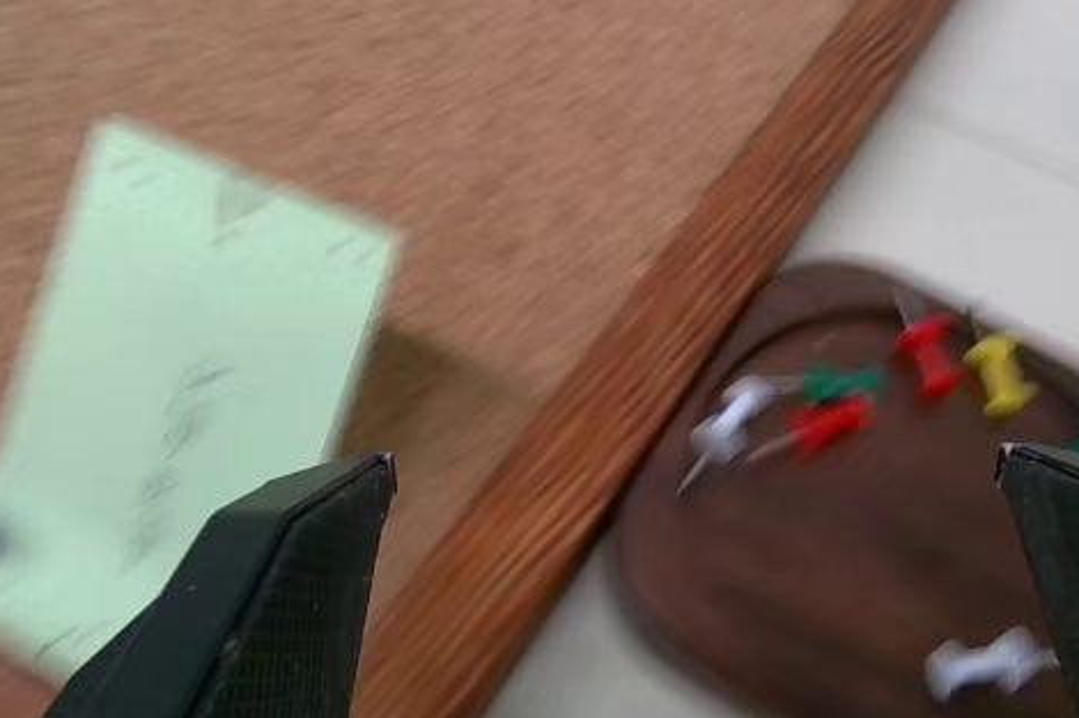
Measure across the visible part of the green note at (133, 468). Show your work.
True size ≈ 7.6 cm
Edge pixels: (45, 670), (261, 179)
Size in pixels = √((261 − 45)² + (670 − 179)²) = 536 px
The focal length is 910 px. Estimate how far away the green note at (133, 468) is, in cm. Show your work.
Distance = focal length × true size ÷ size in pixels = 910 × 7.6 ÷ 536 = 12.9 cm
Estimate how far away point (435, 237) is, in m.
0.170
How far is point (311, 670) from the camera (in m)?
0.076
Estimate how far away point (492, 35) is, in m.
0.201
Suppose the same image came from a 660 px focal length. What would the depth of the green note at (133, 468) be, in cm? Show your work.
Distance = focal length × true size ÷ size in pixels = 660 × 7.6 ÷ 536 = 9.4 cm
